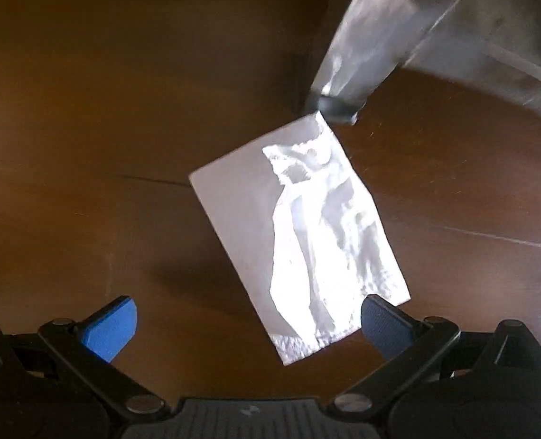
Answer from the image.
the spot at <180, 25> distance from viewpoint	19.0cm
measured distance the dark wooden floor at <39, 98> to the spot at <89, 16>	6.5cm
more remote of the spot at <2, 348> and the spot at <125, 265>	the spot at <125, 265>
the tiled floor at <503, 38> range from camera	no tiled floor visible
